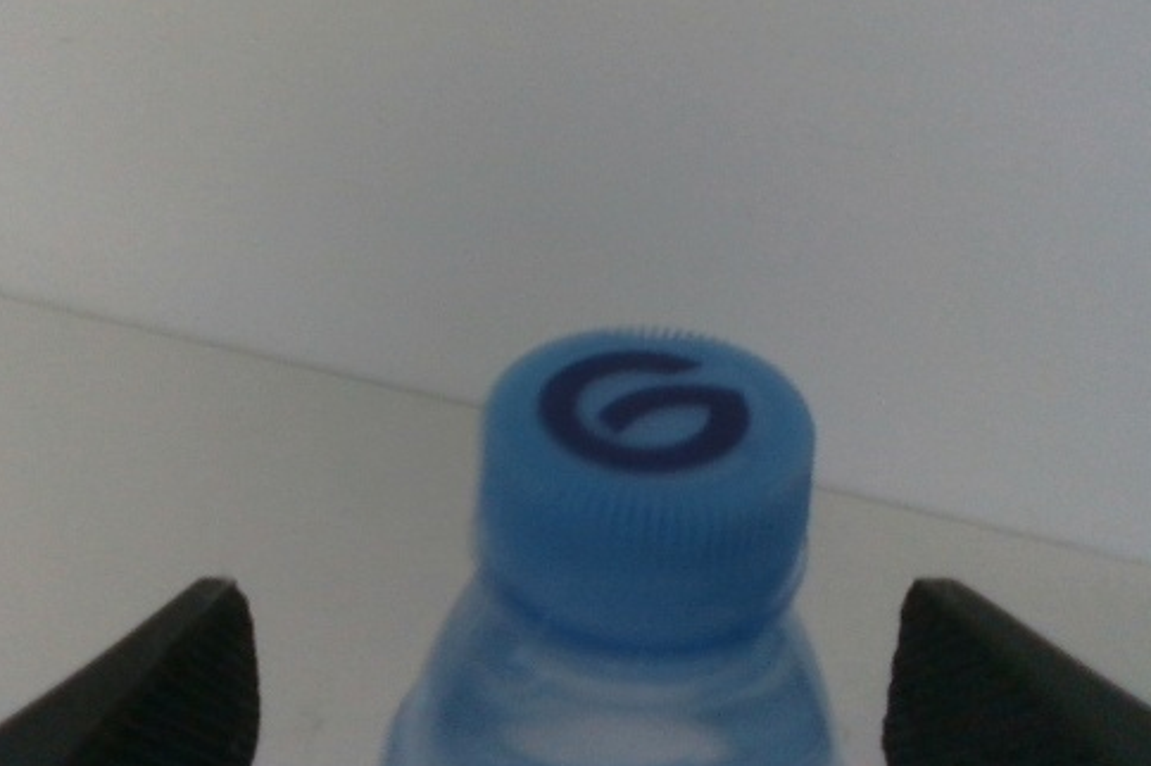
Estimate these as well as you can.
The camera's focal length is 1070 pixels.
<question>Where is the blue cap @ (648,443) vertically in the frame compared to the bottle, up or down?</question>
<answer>up</answer>
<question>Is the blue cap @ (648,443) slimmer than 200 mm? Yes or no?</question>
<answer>Yes.</answer>
